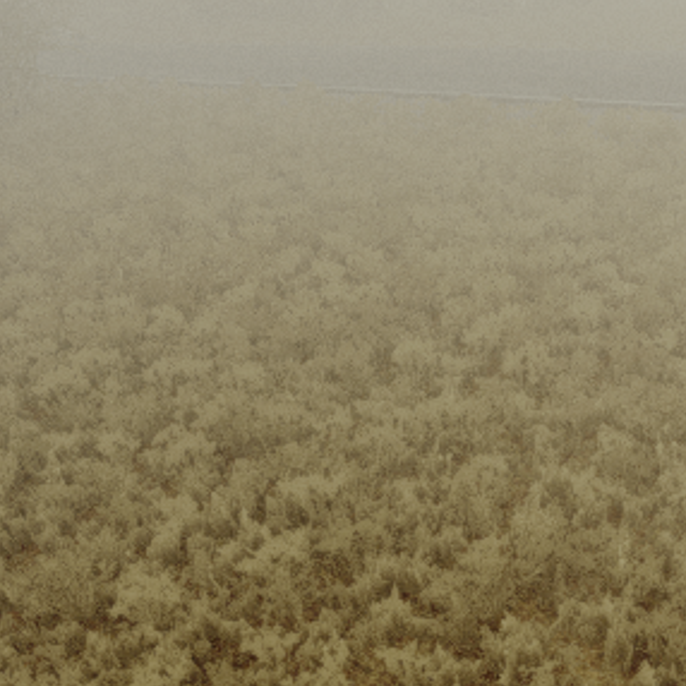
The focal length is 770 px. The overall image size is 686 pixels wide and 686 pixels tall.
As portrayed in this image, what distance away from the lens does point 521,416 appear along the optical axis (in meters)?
8.21

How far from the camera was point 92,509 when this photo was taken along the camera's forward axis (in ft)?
27.1

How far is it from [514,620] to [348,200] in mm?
10960

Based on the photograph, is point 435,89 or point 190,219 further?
point 435,89

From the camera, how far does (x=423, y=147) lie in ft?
58.0

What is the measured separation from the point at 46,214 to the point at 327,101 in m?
11.2

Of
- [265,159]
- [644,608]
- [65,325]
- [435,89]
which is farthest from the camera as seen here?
[435,89]

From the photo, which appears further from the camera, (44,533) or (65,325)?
(65,325)

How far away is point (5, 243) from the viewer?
16.1m

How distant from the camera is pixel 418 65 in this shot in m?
27.4

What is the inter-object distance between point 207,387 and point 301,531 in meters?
3.27

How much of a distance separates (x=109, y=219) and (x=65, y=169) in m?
5.41

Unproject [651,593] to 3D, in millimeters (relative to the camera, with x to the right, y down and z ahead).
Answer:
(2608, 2101, 5972)

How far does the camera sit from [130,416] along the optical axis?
9.18 m

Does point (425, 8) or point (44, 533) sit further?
point (425, 8)

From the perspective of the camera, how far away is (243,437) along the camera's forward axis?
27.9ft

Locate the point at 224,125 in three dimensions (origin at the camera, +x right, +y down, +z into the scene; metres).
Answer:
(-2.98, -5.47, 22.62)

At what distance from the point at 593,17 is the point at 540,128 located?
60.0 ft

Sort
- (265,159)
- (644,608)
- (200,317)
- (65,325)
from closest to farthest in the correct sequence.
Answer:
(644,608), (200,317), (65,325), (265,159)

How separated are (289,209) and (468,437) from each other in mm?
7966

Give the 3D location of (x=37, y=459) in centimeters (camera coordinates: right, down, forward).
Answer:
(-334, 136, 890)
